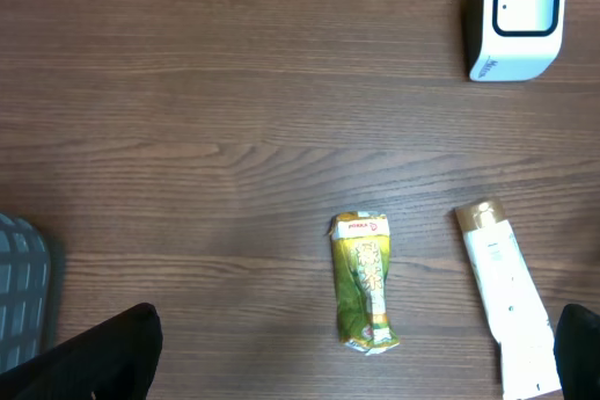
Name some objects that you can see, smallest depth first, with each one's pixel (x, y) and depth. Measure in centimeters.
- green snack packet: [360, 240], 36.9 cm
- white tube: [517, 315], 37.8 cm

